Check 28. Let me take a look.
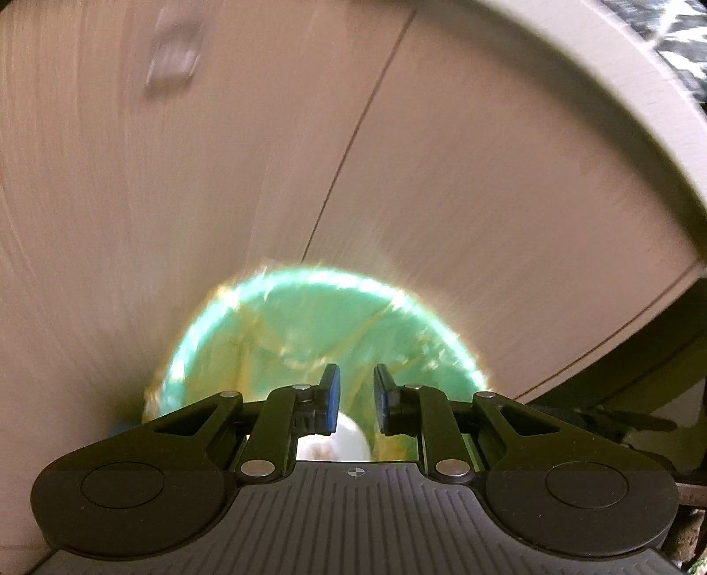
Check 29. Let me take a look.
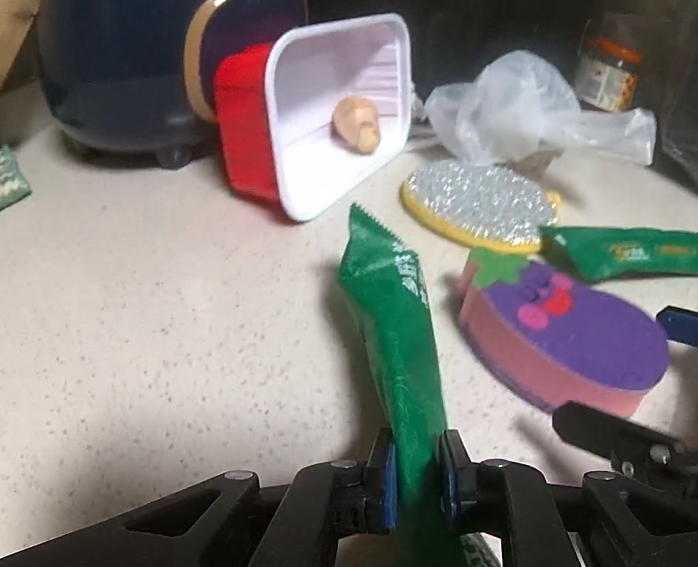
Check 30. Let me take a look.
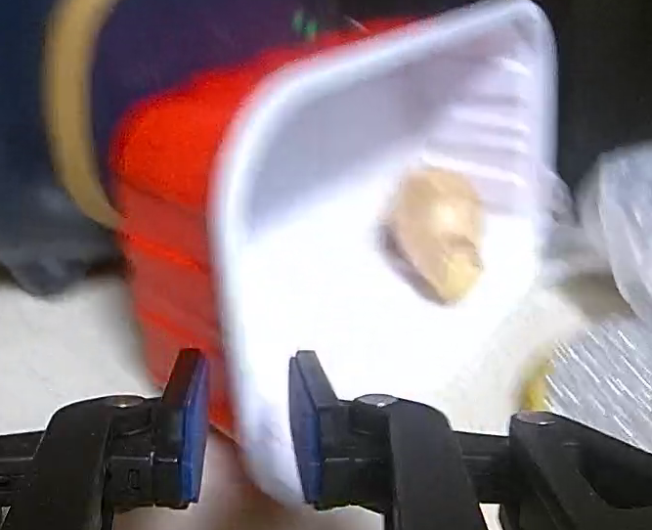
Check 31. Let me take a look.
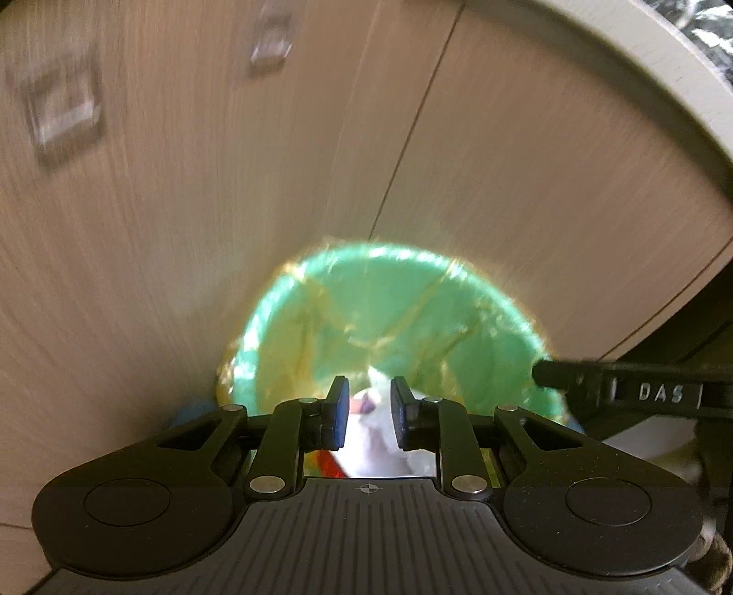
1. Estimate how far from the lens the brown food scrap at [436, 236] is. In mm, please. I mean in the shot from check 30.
268 mm.
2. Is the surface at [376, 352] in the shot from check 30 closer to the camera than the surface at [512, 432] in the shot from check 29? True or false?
False.
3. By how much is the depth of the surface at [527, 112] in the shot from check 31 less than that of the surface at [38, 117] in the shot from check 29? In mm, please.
162 mm.
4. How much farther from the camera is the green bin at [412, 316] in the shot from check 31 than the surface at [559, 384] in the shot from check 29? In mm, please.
226 mm.
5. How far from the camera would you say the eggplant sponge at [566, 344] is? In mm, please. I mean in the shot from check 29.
190 mm.
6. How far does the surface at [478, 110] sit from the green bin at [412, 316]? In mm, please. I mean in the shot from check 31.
244 mm.
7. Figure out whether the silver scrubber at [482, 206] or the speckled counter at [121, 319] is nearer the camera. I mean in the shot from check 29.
The speckled counter.
